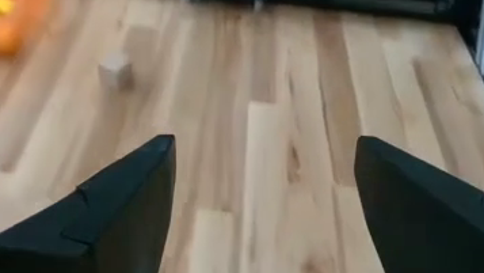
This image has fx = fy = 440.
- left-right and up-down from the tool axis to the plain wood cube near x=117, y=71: Left by 0.14 m / down by 0.10 m.
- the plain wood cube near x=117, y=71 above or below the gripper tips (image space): Above.
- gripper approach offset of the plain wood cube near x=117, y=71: 0.37 m.
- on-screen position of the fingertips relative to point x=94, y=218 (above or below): Above.
